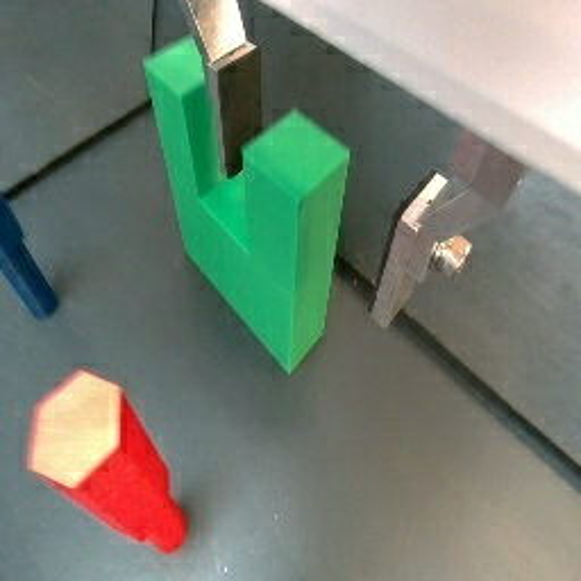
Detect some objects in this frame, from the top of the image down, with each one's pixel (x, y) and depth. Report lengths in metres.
- green U-shaped block: [264, 234]; 0.153 m
- red hexagonal peg: [87, 439]; 0.085 m

